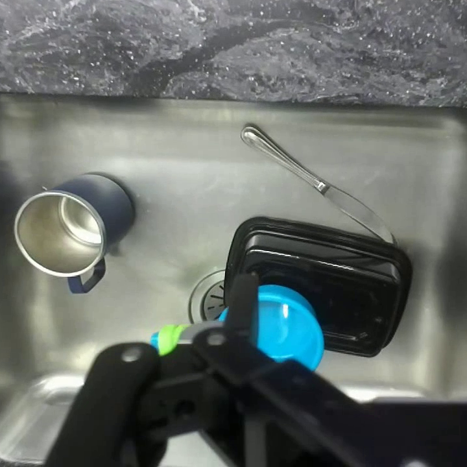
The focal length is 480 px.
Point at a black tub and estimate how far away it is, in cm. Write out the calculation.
Position in the image: (333, 292)
Endpoints: (228, 260), (403, 308)
Size in pixels = √((403 - 228)² + (308 - 260)²) = 181 px
Actual size ≈ 21.3 cm
Depth = focal length × actual size / size in pixels = 480 × 21.3 / 181 = 56.5 cm
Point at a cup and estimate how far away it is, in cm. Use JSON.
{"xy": [114, 205], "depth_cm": 50.9}
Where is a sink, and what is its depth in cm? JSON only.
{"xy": [178, 166], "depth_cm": 54.3}
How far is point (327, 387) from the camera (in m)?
0.091
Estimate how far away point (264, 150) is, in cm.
53.0
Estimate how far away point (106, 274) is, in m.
0.591
